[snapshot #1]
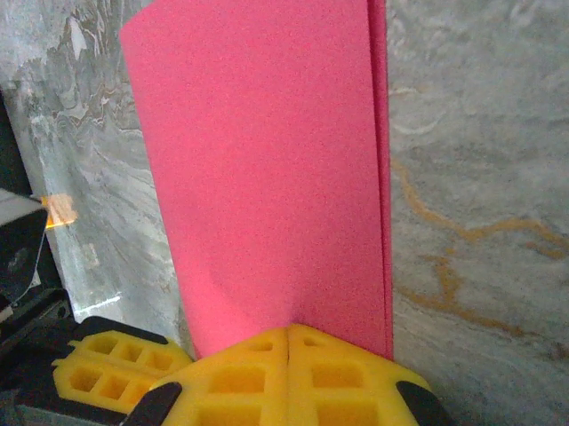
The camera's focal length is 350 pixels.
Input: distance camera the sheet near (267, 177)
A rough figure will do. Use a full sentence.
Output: The distance between the camera and the sheet near (267, 177) comes out to 0.08 m.
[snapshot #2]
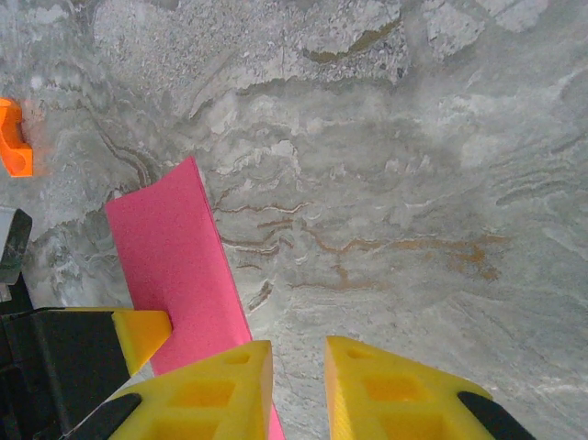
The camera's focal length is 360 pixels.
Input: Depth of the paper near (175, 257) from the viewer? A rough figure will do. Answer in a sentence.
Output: The distance from the camera to the paper near (175, 257) is 0.22 m.
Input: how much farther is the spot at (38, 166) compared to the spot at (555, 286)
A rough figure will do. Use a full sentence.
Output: The depth of the spot at (38, 166) minus the depth of the spot at (555, 286) comes out to 0.27 m.
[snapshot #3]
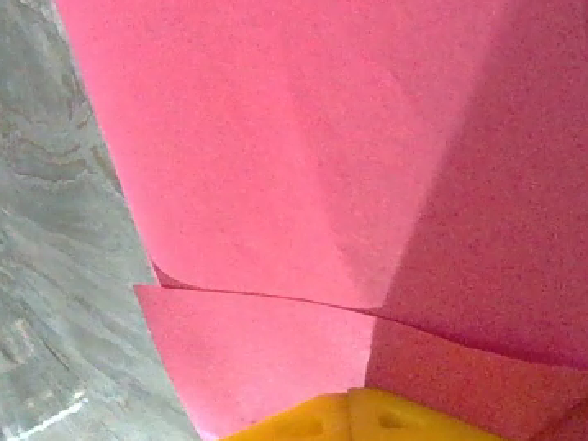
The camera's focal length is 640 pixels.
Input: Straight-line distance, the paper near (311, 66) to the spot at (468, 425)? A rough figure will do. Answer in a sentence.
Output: The spot at (468, 425) lies at a distance from the paper near (311, 66) of about 0.05 m.
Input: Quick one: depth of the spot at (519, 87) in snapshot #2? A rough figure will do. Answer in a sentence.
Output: The range from the camera to the spot at (519, 87) in snapshot #2 is 0.10 m.
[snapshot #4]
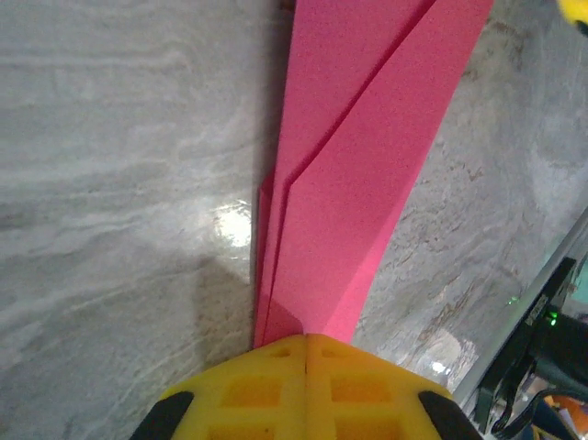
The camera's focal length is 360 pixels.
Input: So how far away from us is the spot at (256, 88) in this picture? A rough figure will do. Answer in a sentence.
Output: From the lens, the spot at (256, 88) is about 0.06 m away.
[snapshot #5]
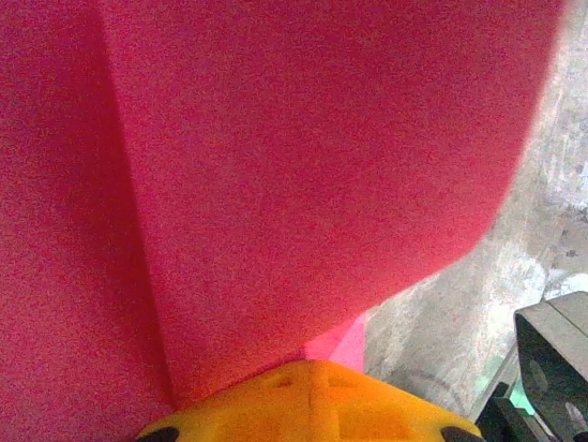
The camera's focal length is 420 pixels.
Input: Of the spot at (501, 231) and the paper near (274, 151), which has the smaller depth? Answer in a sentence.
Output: Of the paper near (274, 151) and the spot at (501, 231), the one nearer the lens is the paper near (274, 151).
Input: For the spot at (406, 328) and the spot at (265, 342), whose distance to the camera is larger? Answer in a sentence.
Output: Given the spot at (406, 328) and the spot at (265, 342), the farther one from the lens is the spot at (406, 328).
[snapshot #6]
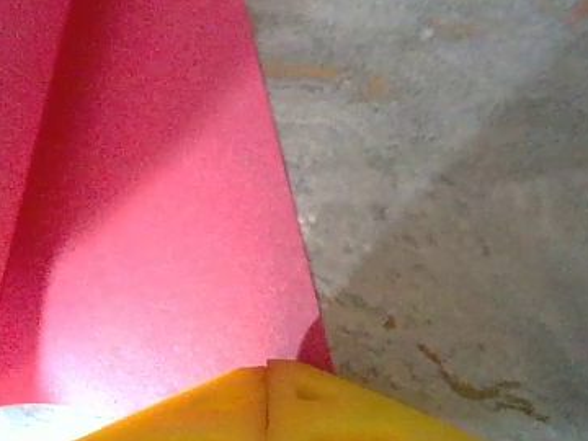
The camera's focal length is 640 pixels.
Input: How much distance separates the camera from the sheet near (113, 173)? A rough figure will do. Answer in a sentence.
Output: The range from the camera to the sheet near (113, 173) is 0.09 m.
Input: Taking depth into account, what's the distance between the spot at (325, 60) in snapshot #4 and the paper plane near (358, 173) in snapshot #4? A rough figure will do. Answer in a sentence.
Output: The distance separating the spot at (325, 60) in snapshot #4 and the paper plane near (358, 173) in snapshot #4 is roughly 0.03 m.
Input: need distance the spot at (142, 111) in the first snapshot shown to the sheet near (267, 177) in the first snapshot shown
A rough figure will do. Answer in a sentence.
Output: The sheet near (267, 177) in the first snapshot shown lies at a distance from the spot at (142, 111) in the first snapshot shown of about 0.07 m.
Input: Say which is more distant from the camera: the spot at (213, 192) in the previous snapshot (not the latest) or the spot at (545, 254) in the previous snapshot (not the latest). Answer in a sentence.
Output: Out of the spot at (213, 192) in the previous snapshot (not the latest) and the spot at (545, 254) in the previous snapshot (not the latest), the one further from the camera is the spot at (545, 254) in the previous snapshot (not the latest).
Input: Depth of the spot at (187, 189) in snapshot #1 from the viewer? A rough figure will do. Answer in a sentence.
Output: The image puts the spot at (187, 189) in snapshot #1 at a depth of 0.12 m.
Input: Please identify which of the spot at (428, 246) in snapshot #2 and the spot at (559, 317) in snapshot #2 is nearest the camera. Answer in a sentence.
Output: Comparing how far the spot at (428, 246) in snapshot #2 and the spot at (559, 317) in snapshot #2 are from the camera, the nearer is the spot at (559, 317) in snapshot #2.
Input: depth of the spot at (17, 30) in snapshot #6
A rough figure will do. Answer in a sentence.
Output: The spot at (17, 30) in snapshot #6 sits 0.08 m from the camera.
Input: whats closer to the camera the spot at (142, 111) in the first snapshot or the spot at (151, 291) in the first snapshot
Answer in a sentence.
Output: Checking the spot at (142, 111) in the first snapshot against the spot at (151, 291) in the first snapshot, the one with less depth is the spot at (142, 111) in the first snapshot.
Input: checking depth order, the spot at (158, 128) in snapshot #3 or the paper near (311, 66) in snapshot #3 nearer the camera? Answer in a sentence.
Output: The spot at (158, 128) in snapshot #3 and the paper near (311, 66) in snapshot #3 differ in depth, and the closer of them is the paper near (311, 66) in snapshot #3.
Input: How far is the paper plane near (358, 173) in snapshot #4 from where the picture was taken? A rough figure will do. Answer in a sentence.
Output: The paper plane near (358, 173) in snapshot #4 has a depth from the camera of 0.09 m.
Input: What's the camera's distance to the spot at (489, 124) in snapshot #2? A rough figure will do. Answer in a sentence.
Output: The spot at (489, 124) in snapshot #2 lies at roughly 0.10 m from the camera.
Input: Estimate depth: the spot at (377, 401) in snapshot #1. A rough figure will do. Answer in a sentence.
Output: The distance between the camera and the spot at (377, 401) in snapshot #1 comes out to 0.06 m.
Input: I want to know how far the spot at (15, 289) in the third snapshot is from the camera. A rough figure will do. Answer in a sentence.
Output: The camera is separated from the spot at (15, 289) in the third snapshot by 0.25 m.
